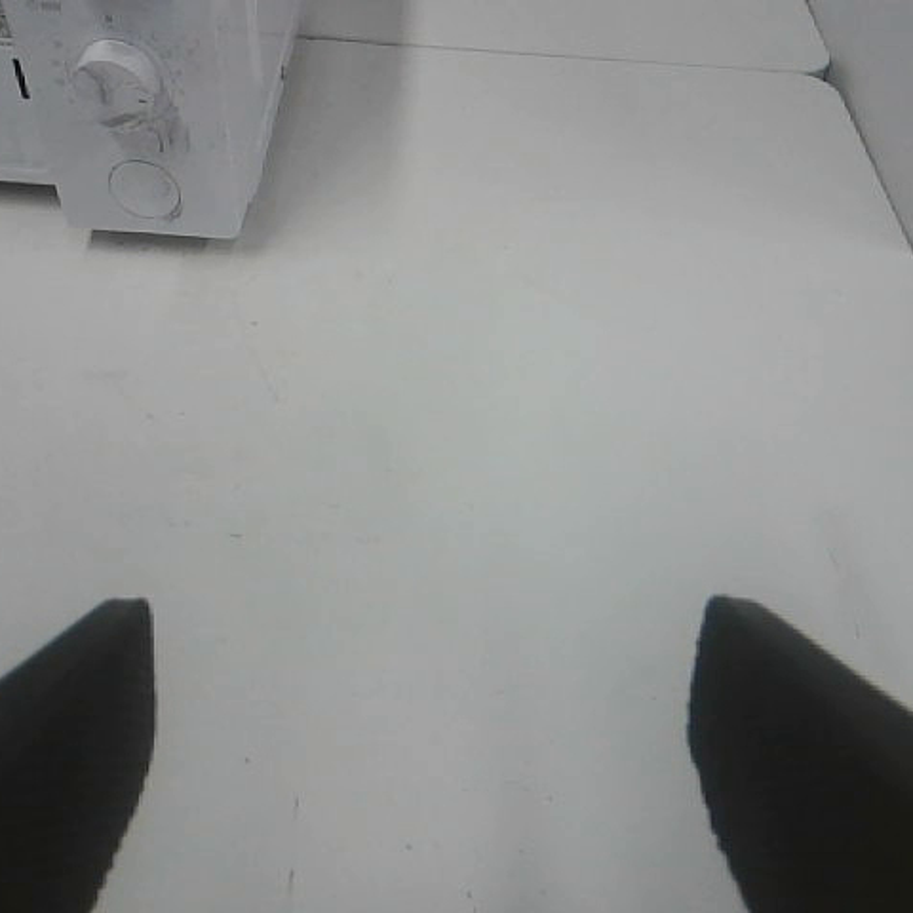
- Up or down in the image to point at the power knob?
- up
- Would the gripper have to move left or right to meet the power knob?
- left
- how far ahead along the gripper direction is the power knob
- approx. 355 mm
